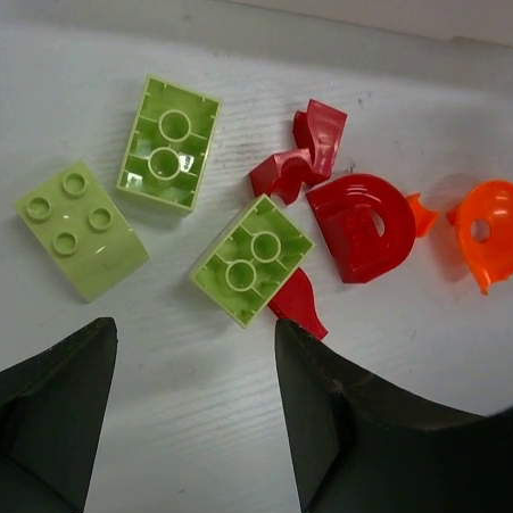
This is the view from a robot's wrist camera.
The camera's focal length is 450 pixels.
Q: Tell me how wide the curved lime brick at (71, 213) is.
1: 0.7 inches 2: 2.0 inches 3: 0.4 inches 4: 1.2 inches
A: 4
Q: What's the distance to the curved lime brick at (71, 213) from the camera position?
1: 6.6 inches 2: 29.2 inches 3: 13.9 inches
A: 1
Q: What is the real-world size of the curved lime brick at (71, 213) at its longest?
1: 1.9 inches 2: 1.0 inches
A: 1
